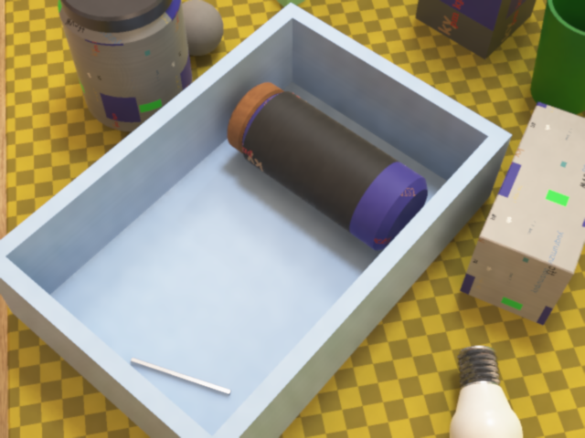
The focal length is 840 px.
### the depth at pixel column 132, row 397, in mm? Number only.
484

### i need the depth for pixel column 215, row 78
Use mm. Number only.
607

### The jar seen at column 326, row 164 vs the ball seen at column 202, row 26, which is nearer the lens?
jar

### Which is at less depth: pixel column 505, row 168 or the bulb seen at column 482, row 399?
bulb seen at column 482, row 399

